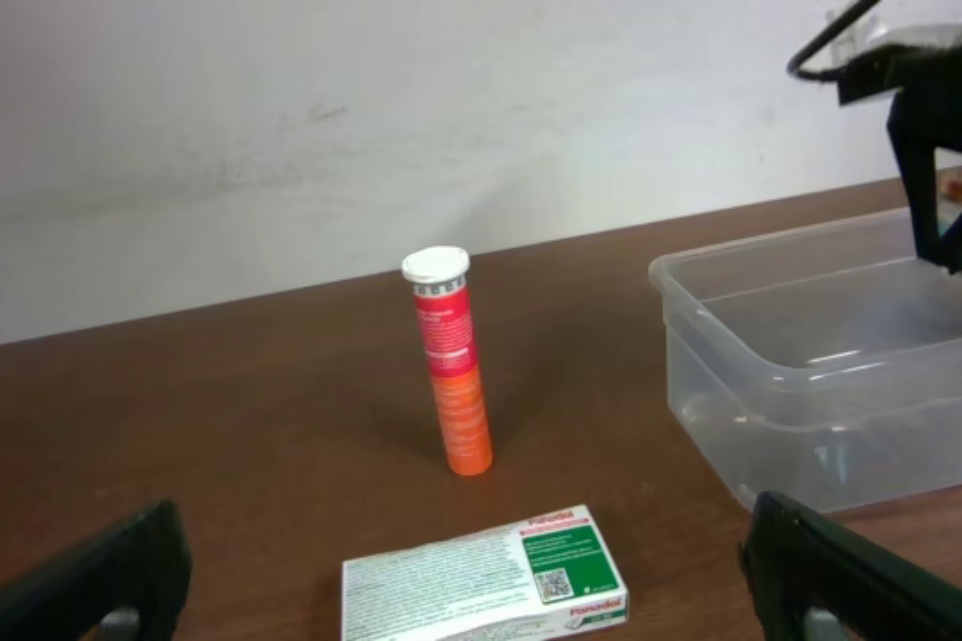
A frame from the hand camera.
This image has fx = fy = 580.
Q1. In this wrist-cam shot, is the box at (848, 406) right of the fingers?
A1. Yes

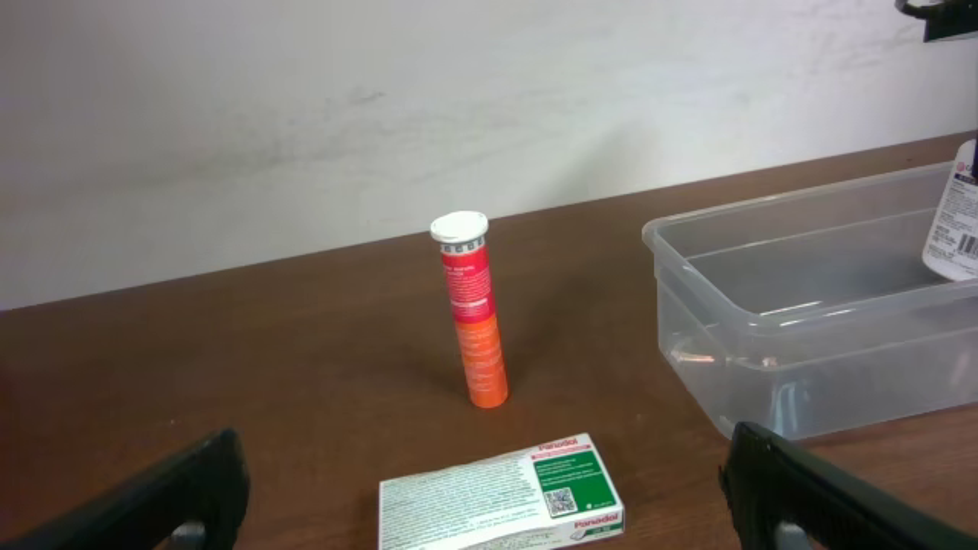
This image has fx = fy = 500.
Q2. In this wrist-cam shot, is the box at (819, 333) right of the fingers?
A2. Yes

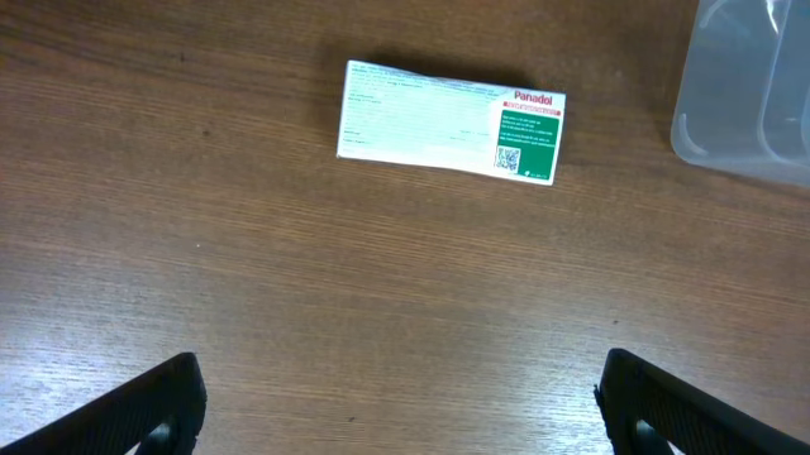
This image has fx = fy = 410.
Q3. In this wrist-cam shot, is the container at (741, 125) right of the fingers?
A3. Yes

